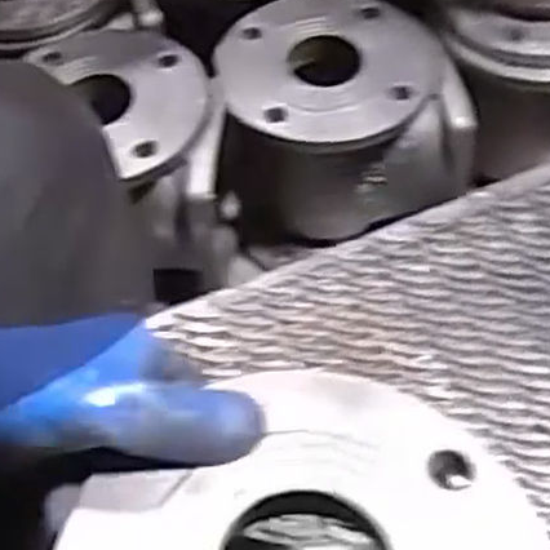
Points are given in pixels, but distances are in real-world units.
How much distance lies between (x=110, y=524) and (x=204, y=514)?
0.117 feet

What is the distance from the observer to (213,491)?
39.3 centimetres

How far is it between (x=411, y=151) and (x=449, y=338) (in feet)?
0.71

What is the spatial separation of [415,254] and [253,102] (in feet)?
0.64

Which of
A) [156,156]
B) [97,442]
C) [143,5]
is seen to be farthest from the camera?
[143,5]

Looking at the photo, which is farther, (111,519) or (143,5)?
(143,5)

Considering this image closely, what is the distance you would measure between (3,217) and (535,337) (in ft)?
1.21

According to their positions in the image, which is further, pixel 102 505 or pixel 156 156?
pixel 156 156

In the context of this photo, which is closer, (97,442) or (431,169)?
(97,442)

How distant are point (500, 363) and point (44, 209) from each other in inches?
13.06

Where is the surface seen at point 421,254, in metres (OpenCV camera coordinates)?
(0.101, -0.014, 0.707)

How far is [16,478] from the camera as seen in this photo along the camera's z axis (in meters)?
0.41

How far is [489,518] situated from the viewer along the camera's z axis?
0.40 meters

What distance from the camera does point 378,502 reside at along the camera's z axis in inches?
15.46

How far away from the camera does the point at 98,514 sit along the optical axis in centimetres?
38.8

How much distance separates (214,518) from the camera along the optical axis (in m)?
0.39

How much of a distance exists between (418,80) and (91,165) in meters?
0.39

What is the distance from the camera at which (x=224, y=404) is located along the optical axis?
15.59 inches

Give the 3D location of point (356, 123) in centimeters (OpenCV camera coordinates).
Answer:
(6.3, -11.7, 78.2)

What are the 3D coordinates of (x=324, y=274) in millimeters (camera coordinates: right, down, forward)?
(34, -1, 703)

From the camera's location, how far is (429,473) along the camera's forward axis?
0.41m

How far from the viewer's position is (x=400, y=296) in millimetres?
691

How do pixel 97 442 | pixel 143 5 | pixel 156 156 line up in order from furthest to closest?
pixel 143 5 → pixel 156 156 → pixel 97 442
